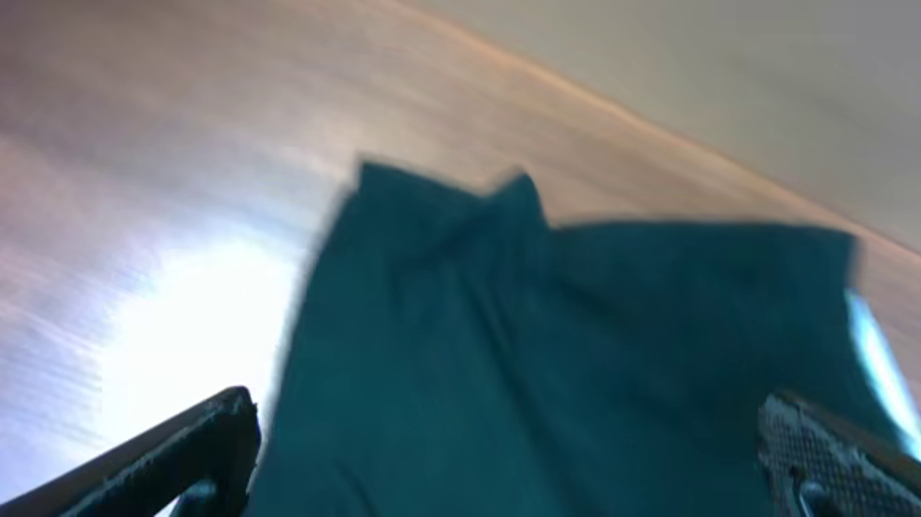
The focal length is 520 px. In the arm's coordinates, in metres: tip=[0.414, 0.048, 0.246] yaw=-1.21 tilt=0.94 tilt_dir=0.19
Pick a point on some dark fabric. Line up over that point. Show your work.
Dark fabric: pixel (537, 366)
Going straight down, the gripper lands at: (409, 466)
Error right in the picture ≈ 0.083 m
Error up in the picture ≈ 0.066 m
Picture right, in the arm's axes = (cos(yaw), sin(yaw)) = (cos(-1.21), sin(-1.21)) = (0.353, -0.936)
Picture up, in the arm's axes = (-sin(yaw), cos(yaw)) = (0.936, 0.353)
Move = error right × picture right + error up × picture up = 0.083 × (0.353, -0.936) + 0.066 × (0.936, 0.353) = (0.091, -0.054) m
Target = tip + move = (0.414, 0.048) + (0.091, -0.054) = (0.505, -0.006) m
Length of the move = √(0.091² + (-0.054)²) = 0.106 m
Already lined up (within 0.02 m)? 0.106 ≥ 0.02, so no
